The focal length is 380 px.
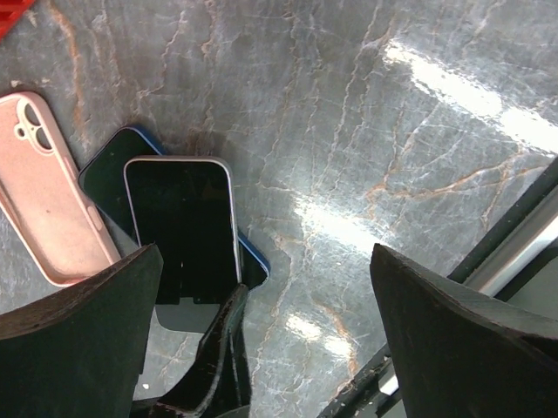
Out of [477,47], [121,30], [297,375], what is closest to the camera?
[477,47]

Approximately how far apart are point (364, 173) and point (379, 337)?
0.132m

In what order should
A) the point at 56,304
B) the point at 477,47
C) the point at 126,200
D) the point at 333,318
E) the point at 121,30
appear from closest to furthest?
the point at 56,304
the point at 477,47
the point at 121,30
the point at 126,200
the point at 333,318

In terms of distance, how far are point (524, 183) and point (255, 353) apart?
0.234m

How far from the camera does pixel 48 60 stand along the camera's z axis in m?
0.242

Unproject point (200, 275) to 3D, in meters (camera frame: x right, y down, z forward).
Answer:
(-0.057, 0.048, 0.271)

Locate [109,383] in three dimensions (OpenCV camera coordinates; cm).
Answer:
(-4.6, 4.7, 10.0)

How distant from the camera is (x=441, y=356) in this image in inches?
3.53

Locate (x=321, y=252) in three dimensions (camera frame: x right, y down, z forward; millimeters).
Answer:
(29, 31, 265)

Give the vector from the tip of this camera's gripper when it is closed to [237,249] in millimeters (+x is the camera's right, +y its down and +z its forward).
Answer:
(-23, 10, 109)

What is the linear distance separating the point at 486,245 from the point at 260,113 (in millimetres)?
167

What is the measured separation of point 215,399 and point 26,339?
0.137 meters

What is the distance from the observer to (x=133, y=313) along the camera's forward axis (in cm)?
11.8

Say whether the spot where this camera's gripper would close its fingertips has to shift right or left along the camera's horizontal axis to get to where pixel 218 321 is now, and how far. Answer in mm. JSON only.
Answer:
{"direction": "left", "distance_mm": 33}

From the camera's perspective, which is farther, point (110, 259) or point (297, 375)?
point (297, 375)

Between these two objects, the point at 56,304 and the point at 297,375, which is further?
the point at 297,375

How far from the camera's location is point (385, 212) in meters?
0.243

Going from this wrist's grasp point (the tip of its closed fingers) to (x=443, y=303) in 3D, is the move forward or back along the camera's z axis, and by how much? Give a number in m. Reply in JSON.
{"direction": "back", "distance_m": 0.060}

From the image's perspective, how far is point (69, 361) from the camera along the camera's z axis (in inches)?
3.12

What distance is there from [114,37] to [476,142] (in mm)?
225

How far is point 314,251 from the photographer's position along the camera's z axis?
0.265m

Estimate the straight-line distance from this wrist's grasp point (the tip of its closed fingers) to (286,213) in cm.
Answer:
10.9

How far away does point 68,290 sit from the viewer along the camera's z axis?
0.096 meters

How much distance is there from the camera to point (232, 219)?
0.246 meters

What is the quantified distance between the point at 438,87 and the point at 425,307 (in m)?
0.152

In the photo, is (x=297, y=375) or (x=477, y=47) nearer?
(x=477, y=47)

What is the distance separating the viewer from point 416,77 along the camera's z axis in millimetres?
208
